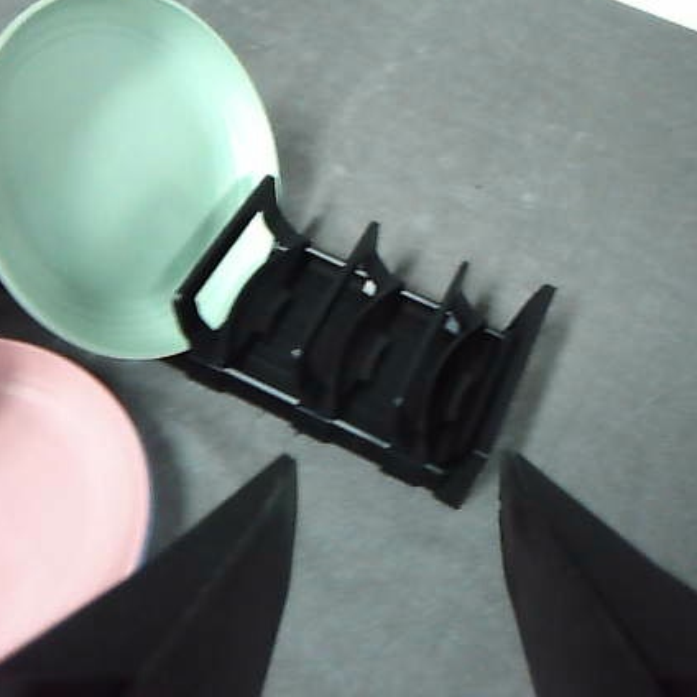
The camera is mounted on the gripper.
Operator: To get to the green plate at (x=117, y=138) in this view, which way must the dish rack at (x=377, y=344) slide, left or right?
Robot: left
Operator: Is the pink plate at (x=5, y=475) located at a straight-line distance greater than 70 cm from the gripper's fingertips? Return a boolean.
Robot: false
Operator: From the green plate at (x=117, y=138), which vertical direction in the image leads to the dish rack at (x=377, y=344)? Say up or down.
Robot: down
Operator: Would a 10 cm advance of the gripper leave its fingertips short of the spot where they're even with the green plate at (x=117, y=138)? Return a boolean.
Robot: true
